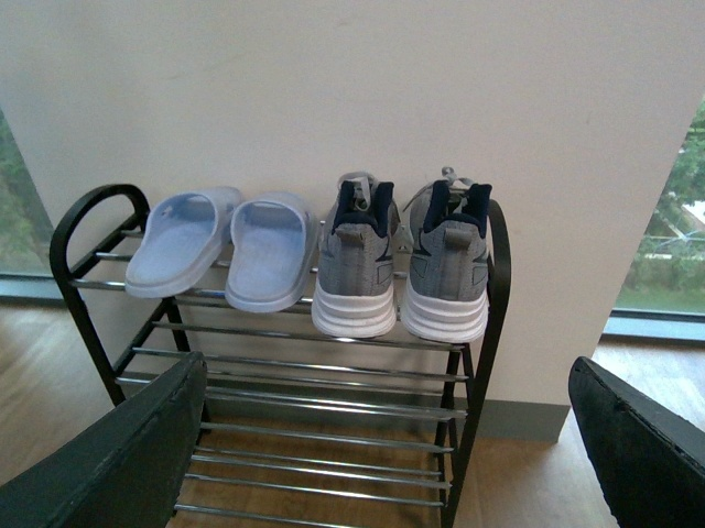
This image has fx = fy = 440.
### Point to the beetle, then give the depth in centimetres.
Not in the image

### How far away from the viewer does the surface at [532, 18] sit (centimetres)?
Around 44 cm

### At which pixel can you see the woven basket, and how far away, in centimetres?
Not visible

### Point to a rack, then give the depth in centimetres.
[495, 314], 40 cm

